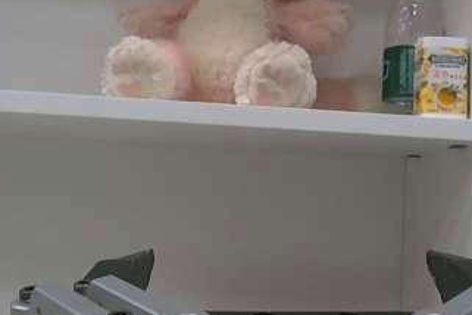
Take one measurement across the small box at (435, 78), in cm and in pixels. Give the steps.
Physical span ≈ 4.7 cm
Edge pixels: (415, 78), (468, 78)
Apparent span = 468 - 415 = 53 px
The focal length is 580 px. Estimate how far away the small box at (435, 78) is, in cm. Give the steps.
Depth = focal length × physical span / apparent span = 580 × 4.7 / 53 = 51.4 cm
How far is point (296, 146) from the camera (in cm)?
62.1
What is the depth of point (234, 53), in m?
0.573
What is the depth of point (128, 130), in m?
0.564
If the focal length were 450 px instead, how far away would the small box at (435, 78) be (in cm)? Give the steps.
Depth = focal length × physical span / apparent span = 450 × 4.7 / 53 = 39.9 cm
